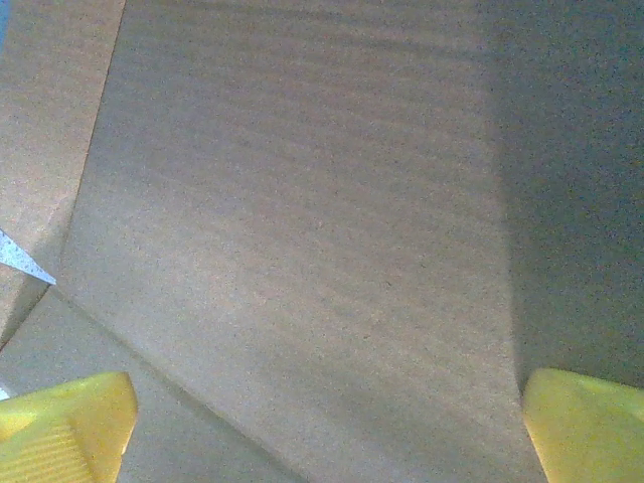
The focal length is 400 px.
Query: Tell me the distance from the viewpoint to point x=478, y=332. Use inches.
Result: 4.1 inches.
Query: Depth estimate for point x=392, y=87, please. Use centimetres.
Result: The depth is 11.7 centimetres.
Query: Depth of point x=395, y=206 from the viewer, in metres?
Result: Approximately 0.115 metres.
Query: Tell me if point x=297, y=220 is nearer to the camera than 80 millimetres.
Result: no
